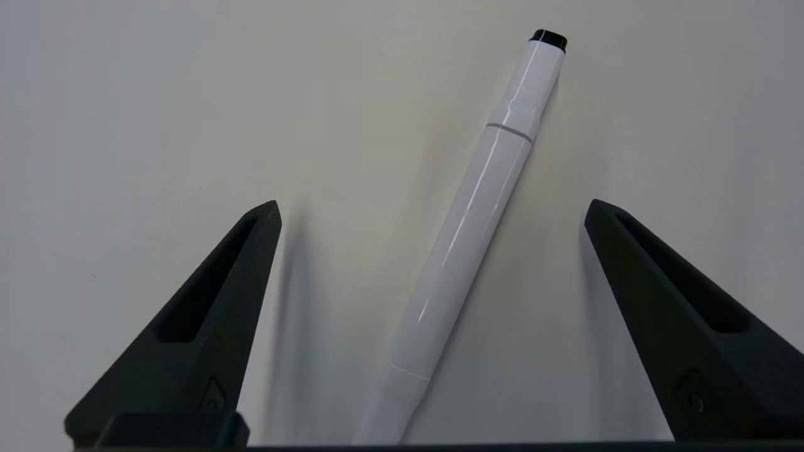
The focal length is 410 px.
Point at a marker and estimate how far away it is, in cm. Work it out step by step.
Location: (509, 134)
Edge pixels: (439, 231), (485, 251)
Span in pixels = √((485 - 439)² + (251 - 231)²) = 50 px
True span ≈ 1.6 cm
Depth = focal length × true span / span in pixels = 410 × 1.6 / 50 = 13.1 cm
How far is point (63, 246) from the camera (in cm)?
15.2
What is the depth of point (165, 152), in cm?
15.2
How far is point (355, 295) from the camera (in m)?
0.142
